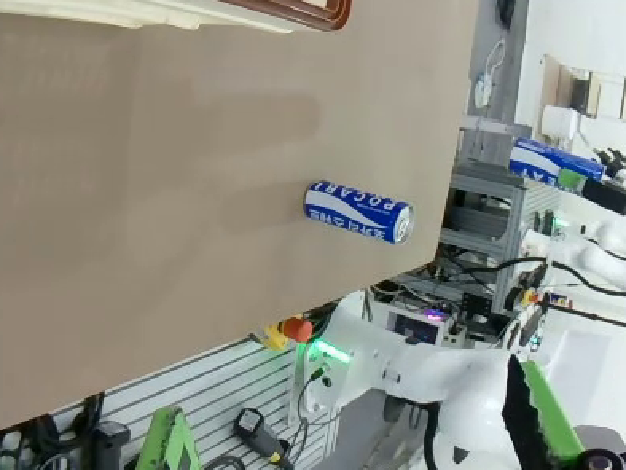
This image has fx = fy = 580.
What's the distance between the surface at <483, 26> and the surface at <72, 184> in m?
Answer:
3.85 m
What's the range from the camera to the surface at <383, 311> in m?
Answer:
3.16 m or so.
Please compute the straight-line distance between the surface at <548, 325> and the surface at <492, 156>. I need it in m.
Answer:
Close to 1.33 m.
